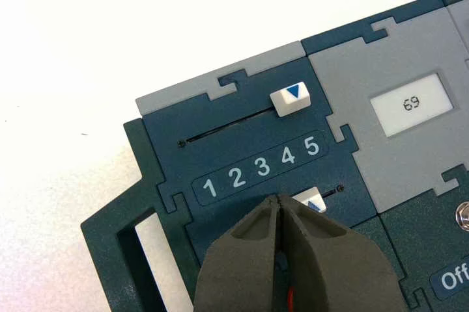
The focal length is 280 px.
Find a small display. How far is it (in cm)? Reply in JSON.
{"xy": [416, 102], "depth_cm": 16.8}
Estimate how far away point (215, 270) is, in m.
0.07
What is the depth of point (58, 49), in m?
0.23
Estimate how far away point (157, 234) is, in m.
0.22
